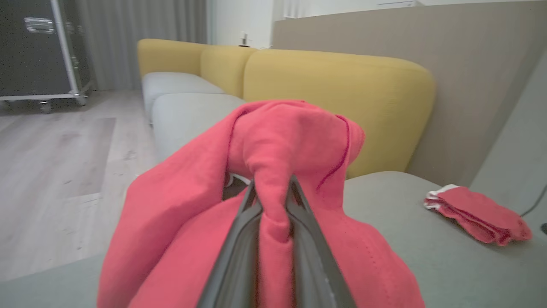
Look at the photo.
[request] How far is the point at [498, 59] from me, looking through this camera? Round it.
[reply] about 24in
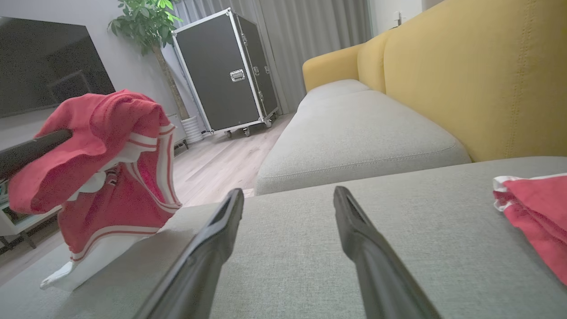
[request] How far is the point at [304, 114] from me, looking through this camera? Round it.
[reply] about 46in
